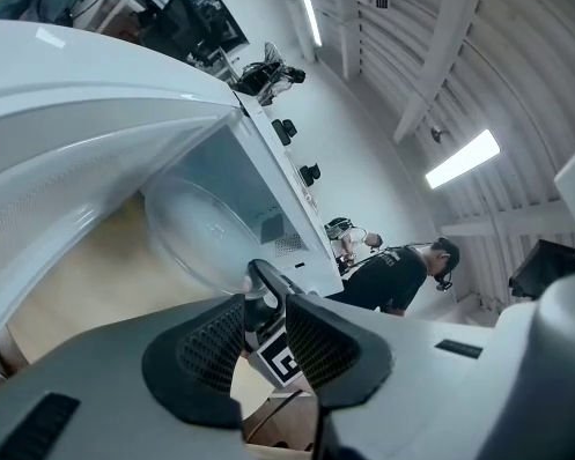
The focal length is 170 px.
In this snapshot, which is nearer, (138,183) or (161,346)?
(161,346)

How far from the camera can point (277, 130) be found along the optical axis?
275.3 centimetres

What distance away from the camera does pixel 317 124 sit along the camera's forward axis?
305.3 centimetres

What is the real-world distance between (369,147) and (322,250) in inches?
125.62

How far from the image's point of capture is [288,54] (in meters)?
3.073

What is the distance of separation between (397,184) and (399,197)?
0.717 ft

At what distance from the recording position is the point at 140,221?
0.250 metres

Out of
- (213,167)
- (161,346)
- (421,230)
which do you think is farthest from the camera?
(421,230)

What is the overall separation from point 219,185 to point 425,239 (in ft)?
10.733

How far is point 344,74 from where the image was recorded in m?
2.755

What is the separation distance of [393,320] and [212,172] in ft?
1.668

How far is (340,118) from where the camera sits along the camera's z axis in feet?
9.592

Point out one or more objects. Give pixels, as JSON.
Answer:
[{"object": "plate", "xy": [199, 222]}]

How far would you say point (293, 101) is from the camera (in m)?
3.154

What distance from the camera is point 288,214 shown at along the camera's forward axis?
29.7 cm

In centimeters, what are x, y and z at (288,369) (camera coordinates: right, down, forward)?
(0.4, 14.9, 16.3)

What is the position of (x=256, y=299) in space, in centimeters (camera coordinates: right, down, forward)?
(-4.3, 10.1, 24.0)

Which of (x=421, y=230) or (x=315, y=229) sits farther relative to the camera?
(x=421, y=230)
